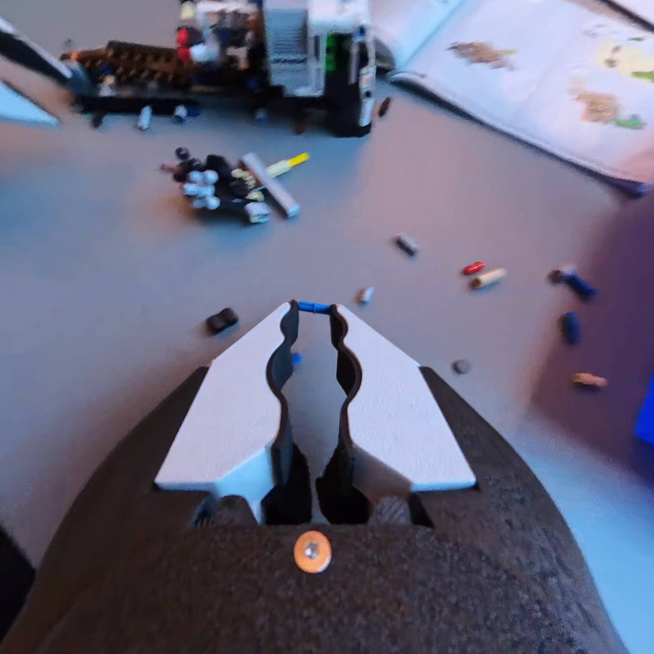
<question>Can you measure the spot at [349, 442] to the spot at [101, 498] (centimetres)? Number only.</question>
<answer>5</answer>
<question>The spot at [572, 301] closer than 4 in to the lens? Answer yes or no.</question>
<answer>no</answer>
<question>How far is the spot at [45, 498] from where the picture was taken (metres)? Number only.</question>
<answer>0.14</answer>
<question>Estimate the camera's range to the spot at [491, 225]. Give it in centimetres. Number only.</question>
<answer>20</answer>
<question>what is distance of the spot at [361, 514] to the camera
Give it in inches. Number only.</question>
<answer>5</answer>
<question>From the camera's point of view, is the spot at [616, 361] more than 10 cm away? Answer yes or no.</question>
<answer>yes</answer>
